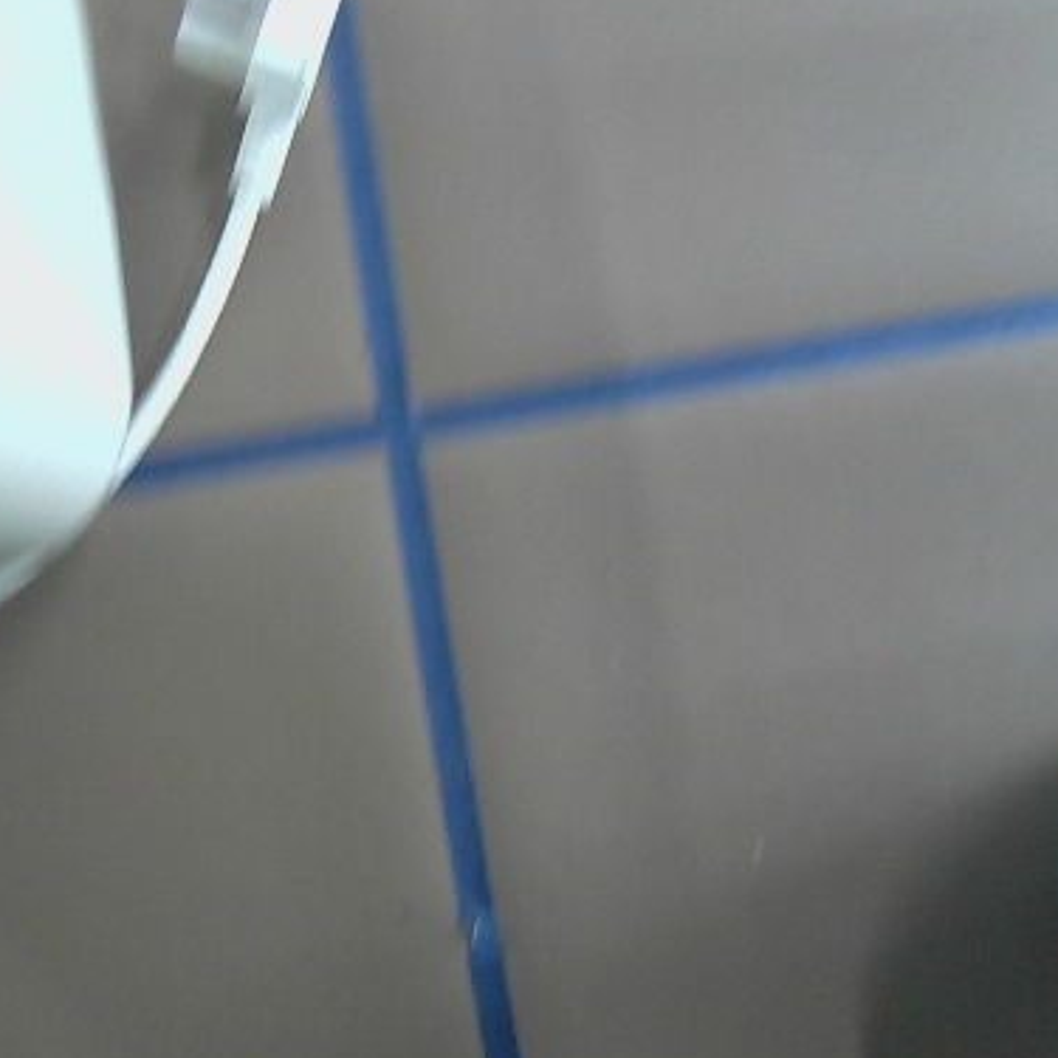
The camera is 352 mm above the work surface.
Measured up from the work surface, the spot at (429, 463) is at 0 mm.
